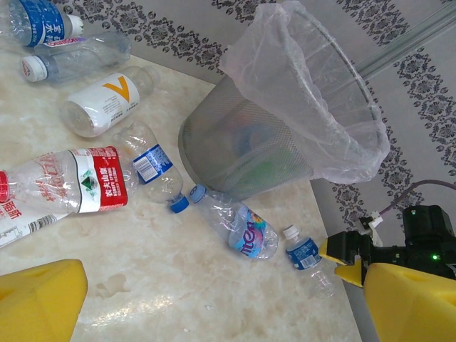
Suppose the robot spins its wrist half a turn around the camera's viewing axis. Would the white-labelled bottle @ (92, 110) then appear left or right of the blue cap @ (198, 192)?
=> right
Looking from the bottom of the picture upward, is the white-labelled bottle @ (92, 110) seen later than the blue cap @ (198, 192)?
=> yes
Suppose a calibration error shifted a marker from the white-labelled bottle @ (92, 110) to the blue cap @ (198, 192). In which direction is the shift, left or right?
=> right
